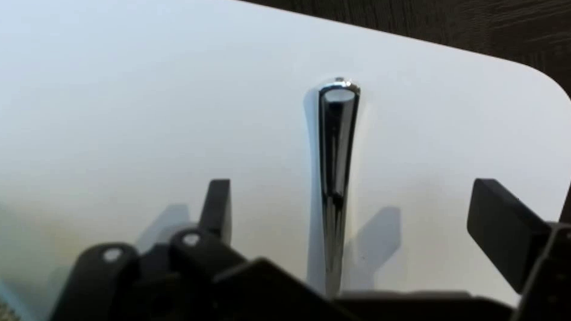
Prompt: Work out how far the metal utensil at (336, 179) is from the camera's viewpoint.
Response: 18.2 cm

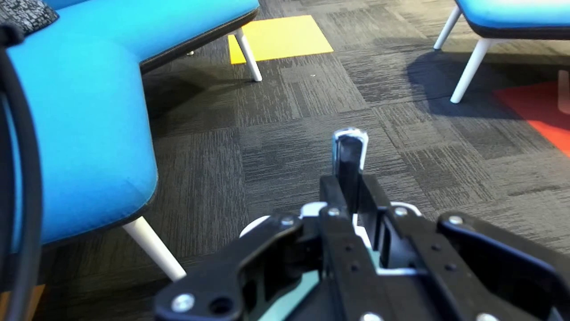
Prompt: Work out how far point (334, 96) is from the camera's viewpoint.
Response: 166.0 cm

